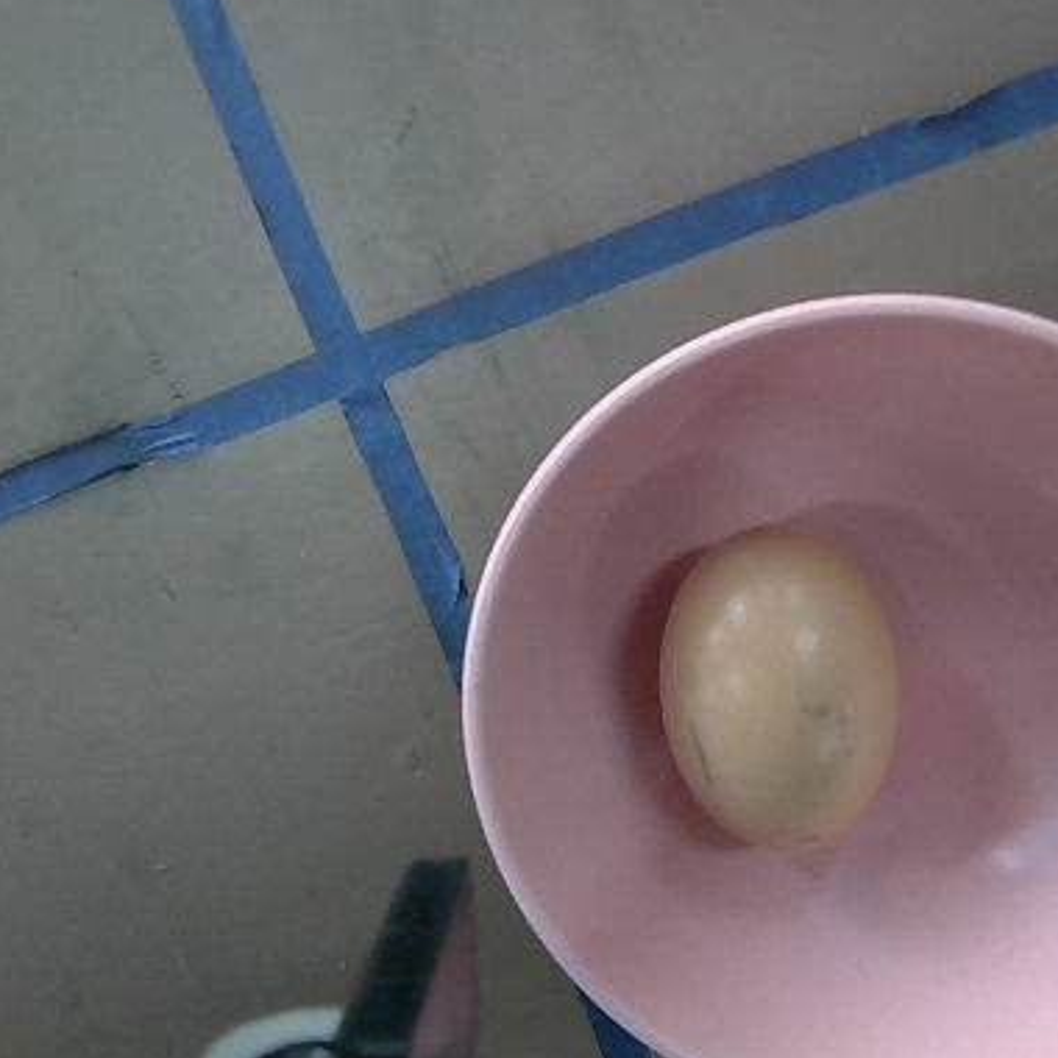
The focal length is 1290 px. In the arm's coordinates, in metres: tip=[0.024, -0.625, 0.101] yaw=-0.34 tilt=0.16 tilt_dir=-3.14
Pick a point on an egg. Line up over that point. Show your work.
Egg: at (778, 666)
Spot straight below the gripper: (789, 734)
Offset right in the image ≈ -0.002 m
Offset up in the image ≈ 0.012 m
Image right, in the arm's axes = (cos(yaw), sin(yaw)) = (cos(-0.34), sin(-0.34)) = (0.943, -0.333)
Image up, in the arm's axes = (-sin(yaw), cos(yaw)) = (0.333, 0.943)
Move = offset right × image right + offset up × image up = -0.002 × (0.943, -0.333) + 0.012 × (0.333, 0.943) = (0.002, 0.012) m
New position = tip + move = (0.024, -0.625) + (0.002, 0.012) = (0.026, -0.613) m
Distance to move = √(0.002² + 0.012²) = 0.012 m
Lined up already (within 0.02 m)? 0.012 < 0.02, so yes
